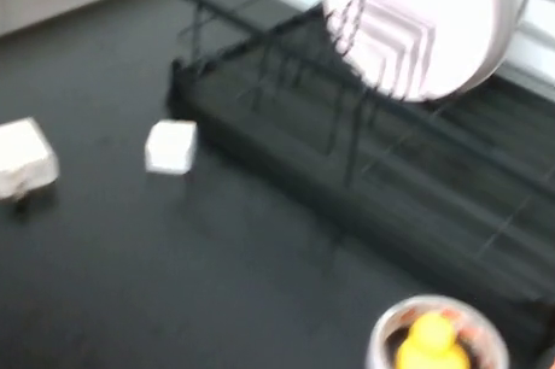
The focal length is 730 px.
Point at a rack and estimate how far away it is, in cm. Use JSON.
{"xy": [500, 192], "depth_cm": 69.5}
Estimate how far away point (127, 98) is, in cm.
71.9
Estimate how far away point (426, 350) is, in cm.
51.4
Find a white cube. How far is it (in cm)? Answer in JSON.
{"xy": [15, 156], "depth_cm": 59.5}
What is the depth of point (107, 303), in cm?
53.6
